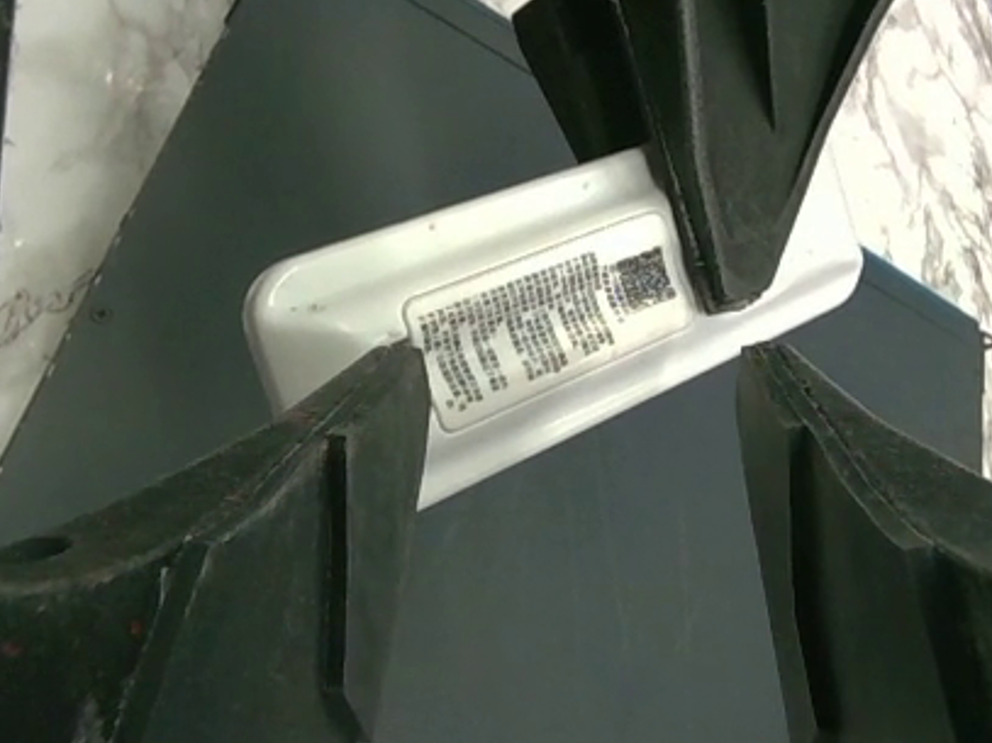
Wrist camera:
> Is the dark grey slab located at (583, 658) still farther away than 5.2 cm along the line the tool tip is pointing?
no
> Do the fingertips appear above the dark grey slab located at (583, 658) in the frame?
yes
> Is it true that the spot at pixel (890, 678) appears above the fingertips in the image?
no
